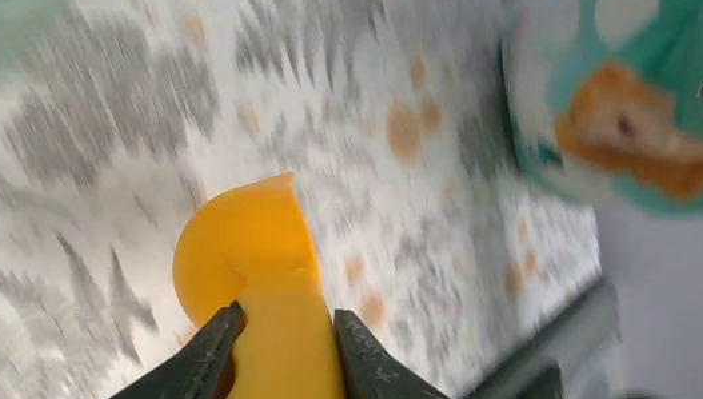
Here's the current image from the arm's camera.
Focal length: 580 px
Distance of point (376, 318) from the lens? Answer: 42.5 cm
Depth to point (448, 130), please. Answer: 51.0 cm
Distance from camera to point (446, 38): does it exceed 35 cm? Write 1 for yes and 0 for no. Answer: 1
Would you say point (6, 123) is behind point (432, 112), depth-wise, from the camera's view? Write 1 for yes and 0 for no. Answer: 0
depth of point (223, 151) Answer: 32.9 cm
depth from camera for point (204, 252) Answer: 17.4 cm
How far apart, point to point, are point (446, 38) and point (432, 112)? Answer: 7.0 cm
